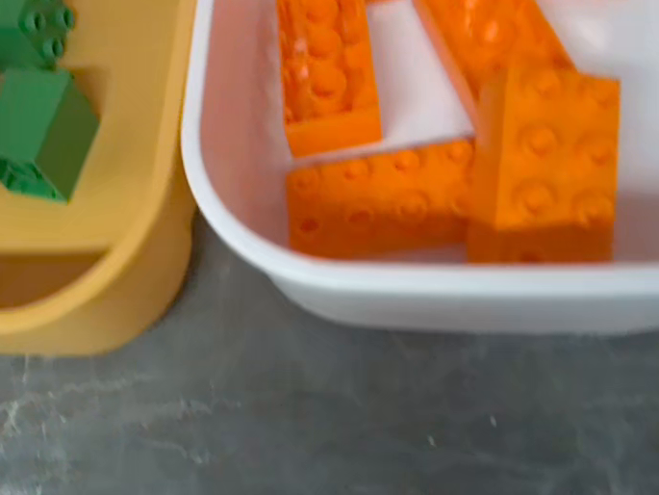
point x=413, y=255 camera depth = 23.2 cm
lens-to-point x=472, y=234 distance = 21.6 cm
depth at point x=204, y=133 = 18.7 cm
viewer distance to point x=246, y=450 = 21.3 cm
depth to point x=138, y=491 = 21.0 cm
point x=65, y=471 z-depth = 21.3 cm
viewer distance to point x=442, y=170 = 23.3 cm
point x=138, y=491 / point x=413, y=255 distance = 11.9 cm
